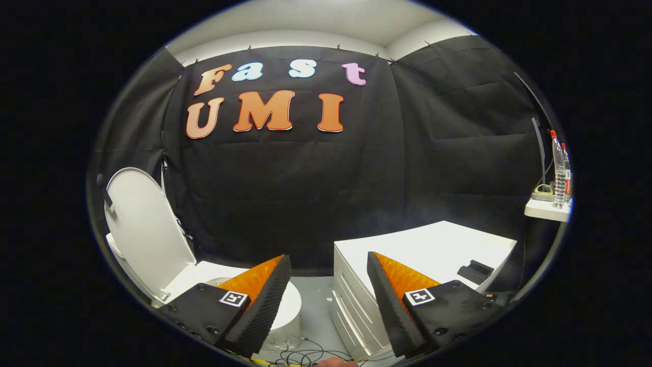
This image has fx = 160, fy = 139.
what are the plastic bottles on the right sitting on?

a small white shelf

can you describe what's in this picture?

a fisheye view of a two-jaw gripper with black and orange fingers in front of some white furniture, with colorful letters on a black curtain behind.

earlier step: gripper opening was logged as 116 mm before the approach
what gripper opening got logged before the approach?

it was logged as 116 mm.

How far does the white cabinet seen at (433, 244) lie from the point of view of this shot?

41.9 cm

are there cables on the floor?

yes, a few

